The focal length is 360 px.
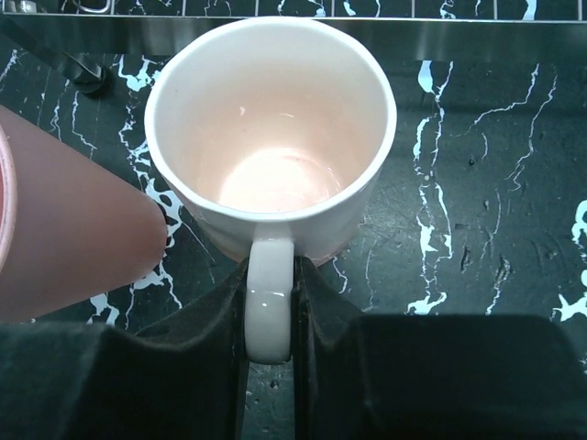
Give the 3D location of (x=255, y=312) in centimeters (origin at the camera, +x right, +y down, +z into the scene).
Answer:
(-1.2, 2.7, 10.9)

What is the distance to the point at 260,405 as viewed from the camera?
208 mm

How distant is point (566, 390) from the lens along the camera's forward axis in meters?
0.030

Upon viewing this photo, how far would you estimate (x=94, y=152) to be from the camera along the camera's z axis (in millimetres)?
231

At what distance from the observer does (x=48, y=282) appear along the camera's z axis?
0.116m

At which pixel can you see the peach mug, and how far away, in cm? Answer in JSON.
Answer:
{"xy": [271, 120], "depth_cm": 16.2}

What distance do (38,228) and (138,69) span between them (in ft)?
0.549

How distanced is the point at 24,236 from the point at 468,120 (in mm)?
222

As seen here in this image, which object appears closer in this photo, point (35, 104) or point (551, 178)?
point (551, 178)

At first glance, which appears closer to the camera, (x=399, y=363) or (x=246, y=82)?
(x=399, y=363)

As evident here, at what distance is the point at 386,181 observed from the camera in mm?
214

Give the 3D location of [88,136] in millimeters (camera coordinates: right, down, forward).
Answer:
(-133, -57, 232)

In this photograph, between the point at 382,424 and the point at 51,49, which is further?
the point at 51,49

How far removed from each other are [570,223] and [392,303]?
11.1cm

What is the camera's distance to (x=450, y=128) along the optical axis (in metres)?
0.214

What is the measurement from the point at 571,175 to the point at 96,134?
0.291m

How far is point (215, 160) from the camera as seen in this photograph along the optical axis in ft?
0.519

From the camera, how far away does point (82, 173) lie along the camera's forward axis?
0.441 ft
